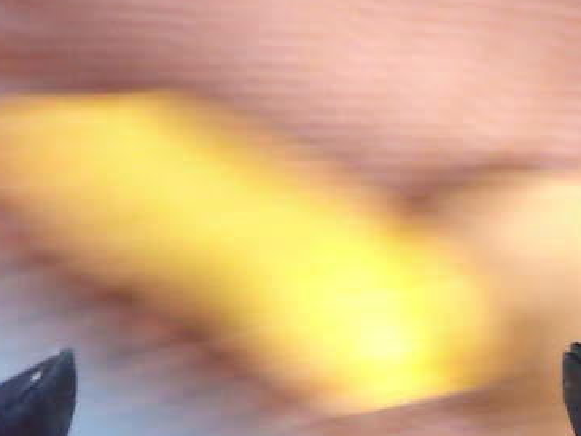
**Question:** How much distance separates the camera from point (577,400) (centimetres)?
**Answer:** 11.1 cm

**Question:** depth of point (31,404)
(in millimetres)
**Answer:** 109 mm

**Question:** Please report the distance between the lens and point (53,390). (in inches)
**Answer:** 4.4 in

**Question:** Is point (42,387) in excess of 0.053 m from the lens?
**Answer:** yes

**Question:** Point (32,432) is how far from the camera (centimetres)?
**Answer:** 10.7 cm

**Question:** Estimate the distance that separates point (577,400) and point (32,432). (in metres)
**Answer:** 0.082 m

